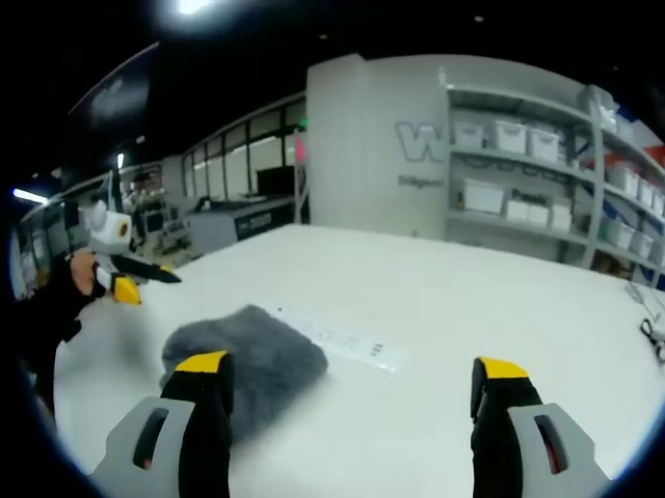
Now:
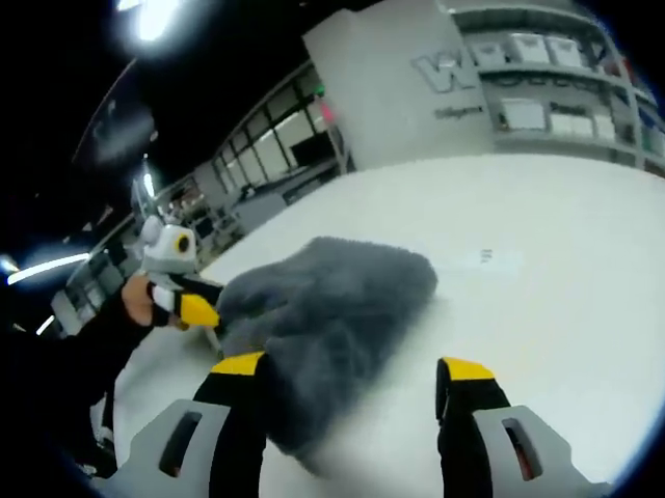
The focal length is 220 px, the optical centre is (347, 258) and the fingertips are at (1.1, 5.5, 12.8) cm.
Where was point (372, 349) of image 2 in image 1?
[273, 405]
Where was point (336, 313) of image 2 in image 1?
[252, 376]
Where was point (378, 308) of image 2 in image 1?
[280, 379]
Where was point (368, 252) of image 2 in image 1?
[282, 333]
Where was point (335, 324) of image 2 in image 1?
[250, 383]
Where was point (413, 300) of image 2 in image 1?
[304, 378]
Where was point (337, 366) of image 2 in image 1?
[250, 409]
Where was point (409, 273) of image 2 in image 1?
[307, 358]
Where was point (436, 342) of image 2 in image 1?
[319, 410]
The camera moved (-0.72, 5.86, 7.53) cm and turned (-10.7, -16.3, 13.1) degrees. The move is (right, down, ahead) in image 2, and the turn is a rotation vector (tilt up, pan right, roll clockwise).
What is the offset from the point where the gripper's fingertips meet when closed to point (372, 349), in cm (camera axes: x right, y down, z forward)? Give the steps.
Match in image 1: (273, 405)
Lens distortion: too large to triangulate
Estimated depth ~ 14.1 cm
Right of the camera ~ 1.7 cm
Down from the camera ~ 6.2 cm
From the fingertips = (right, down, depth) - fingertips = (1.7, 6.2, 14.1) - (1.1, 5.5, 12.8) = (0.6, 0.7, 1.3) cm
If I closed now, would that point be between the fingertips? maybe
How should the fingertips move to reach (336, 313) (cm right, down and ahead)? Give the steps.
Match in image 1: (252, 376)
Lens distortion: too large to triangulate
Estimated depth ~ 14.7 cm
Right of the camera = (x - centre x) * depth / focal length = (336 - 347) * 14.7 / 220 = -0.7 cm
Down from the camera = (y - centre y) * depth / focal length = (313 - 258) * 14.7 / 220 = 3.7 cm
From the fingertips = (right, down, depth) - fingertips = (-0.7, 3.7, 14.7) - (1.1, 5.5, 12.8) = (-1.8, -1.8, 1.9) cm
If I closed now, would that point be between the fingertips? no
